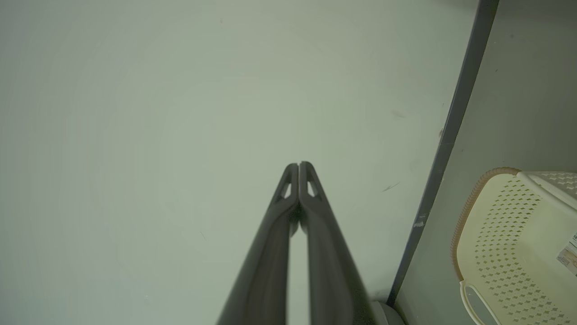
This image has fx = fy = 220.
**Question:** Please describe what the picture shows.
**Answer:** The picture shows a dark two-fingered gripper in front of a plain pale surface with a dark edge, with a cream-coloured perforated basket partly visible at the right.

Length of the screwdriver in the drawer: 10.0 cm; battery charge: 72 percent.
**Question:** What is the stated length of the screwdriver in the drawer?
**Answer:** The stated length of the screwdriver is 10.0 cm.

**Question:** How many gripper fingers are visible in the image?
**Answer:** Two

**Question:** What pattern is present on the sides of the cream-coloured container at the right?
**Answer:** Rows of small perforated holes

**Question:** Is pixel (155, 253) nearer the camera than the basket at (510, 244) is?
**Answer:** no

